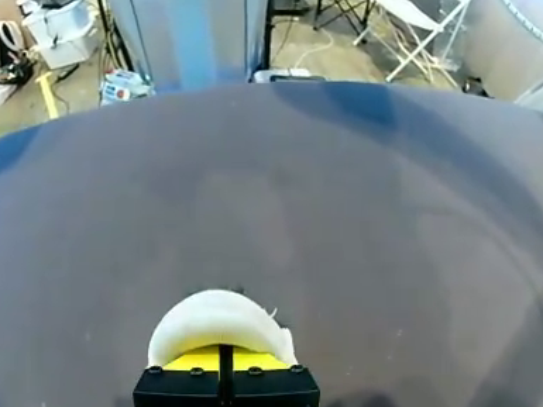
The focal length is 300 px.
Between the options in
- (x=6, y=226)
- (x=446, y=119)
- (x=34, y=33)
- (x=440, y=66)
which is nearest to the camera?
(x=6, y=226)

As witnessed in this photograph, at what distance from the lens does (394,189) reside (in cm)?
26.5

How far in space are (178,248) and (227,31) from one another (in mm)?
511

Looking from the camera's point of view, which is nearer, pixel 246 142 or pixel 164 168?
pixel 164 168

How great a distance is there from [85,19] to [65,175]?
6.549 feet

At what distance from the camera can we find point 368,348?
192mm

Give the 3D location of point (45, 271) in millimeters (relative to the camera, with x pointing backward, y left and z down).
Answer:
(-194, 189, 55)

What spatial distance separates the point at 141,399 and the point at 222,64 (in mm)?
649

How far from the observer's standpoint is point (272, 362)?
0.09 m

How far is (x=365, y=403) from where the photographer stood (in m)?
0.17

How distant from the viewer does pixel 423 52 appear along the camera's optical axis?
157.6 centimetres

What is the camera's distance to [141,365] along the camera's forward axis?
171 millimetres

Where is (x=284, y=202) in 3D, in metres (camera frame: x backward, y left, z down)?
(-0.247, -0.011, -0.001)

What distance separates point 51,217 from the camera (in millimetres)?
219

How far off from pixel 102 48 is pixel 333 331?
7.543 ft

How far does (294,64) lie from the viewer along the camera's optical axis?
1.63m

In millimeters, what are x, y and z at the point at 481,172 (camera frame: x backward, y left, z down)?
(-295, -257, -41)

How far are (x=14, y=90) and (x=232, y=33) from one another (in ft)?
6.69

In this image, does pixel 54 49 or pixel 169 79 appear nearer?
pixel 169 79

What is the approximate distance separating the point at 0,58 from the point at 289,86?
2729mm

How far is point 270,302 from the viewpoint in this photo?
20.5 cm

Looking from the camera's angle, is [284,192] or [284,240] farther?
[284,192]

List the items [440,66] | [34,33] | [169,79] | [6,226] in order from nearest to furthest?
[6,226], [169,79], [34,33], [440,66]
